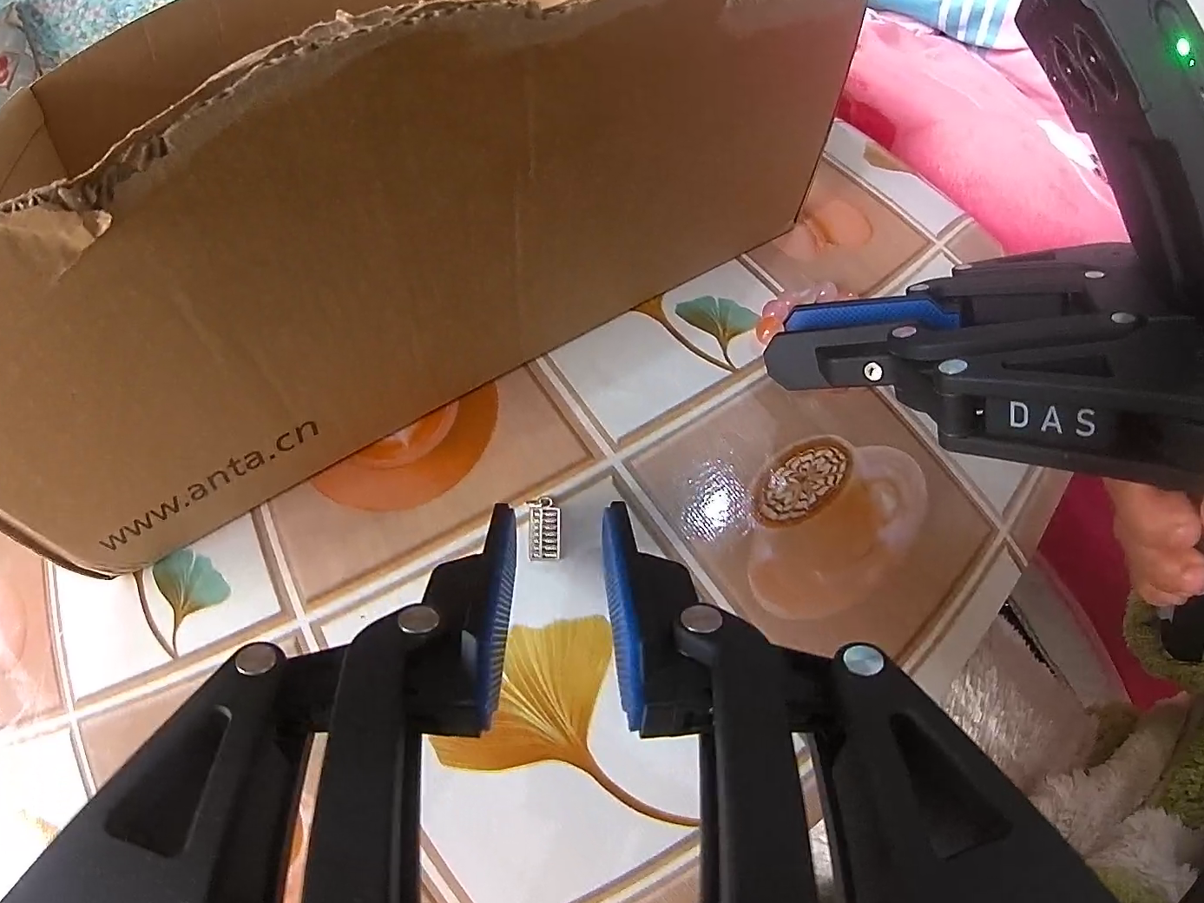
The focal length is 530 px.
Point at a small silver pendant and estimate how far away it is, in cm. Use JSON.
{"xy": [546, 530], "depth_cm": 13.8}
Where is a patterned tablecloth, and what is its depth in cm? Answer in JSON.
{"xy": [861, 402], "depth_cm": 16.3}
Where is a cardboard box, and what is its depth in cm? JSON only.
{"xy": [384, 228], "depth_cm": 10.0}
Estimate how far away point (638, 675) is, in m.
0.070
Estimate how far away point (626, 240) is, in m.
0.152
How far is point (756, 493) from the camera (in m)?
0.144
